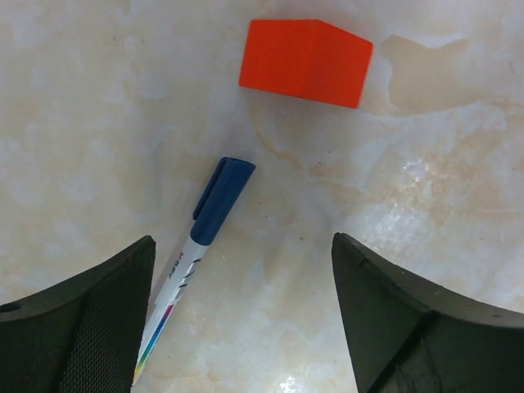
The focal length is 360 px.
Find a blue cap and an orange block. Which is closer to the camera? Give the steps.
Blue cap: at (233, 171), depth ≈ 14.3 cm
Orange block: at (305, 60), depth ≈ 11.5 cm
Compare the depths: 11.5 < 14.3
Answer: orange block
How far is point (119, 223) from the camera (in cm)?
16.6
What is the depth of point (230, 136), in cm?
14.9
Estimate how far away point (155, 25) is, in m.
0.140
